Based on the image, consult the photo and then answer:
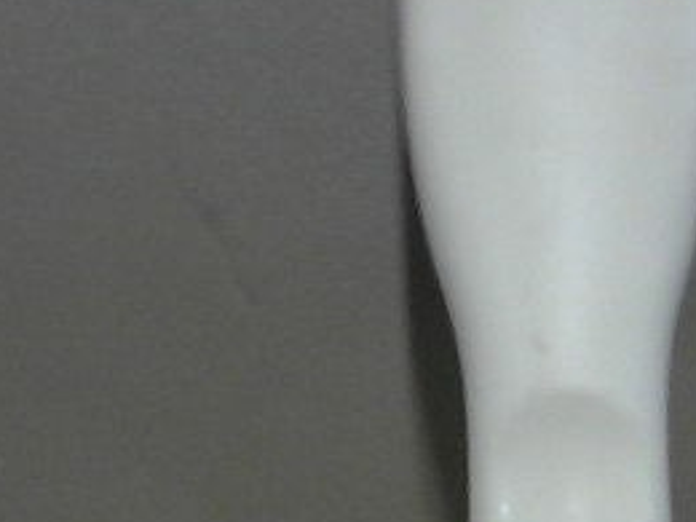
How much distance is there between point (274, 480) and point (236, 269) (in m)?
0.037

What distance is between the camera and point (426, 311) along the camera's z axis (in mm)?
208

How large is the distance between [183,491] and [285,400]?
24mm

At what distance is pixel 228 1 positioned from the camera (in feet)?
0.690

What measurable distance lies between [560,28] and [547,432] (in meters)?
0.057

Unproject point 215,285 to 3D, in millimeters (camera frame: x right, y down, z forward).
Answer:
(-22, 4, 213)

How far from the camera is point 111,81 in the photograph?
214mm

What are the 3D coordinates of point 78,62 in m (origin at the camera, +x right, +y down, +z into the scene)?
(-0.046, -0.034, 0.215)

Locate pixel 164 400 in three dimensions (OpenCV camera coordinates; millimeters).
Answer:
(-31, 24, 216)

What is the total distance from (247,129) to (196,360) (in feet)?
0.132

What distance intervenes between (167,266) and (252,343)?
0.065ft

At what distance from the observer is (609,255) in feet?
0.550

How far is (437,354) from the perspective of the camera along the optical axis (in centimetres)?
20.8

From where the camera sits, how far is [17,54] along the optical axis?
21.7 centimetres

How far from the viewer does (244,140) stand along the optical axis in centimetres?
21.1

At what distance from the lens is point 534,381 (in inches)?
6.48

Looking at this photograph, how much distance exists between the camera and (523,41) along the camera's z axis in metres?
0.174

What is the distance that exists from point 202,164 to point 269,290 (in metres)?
0.024
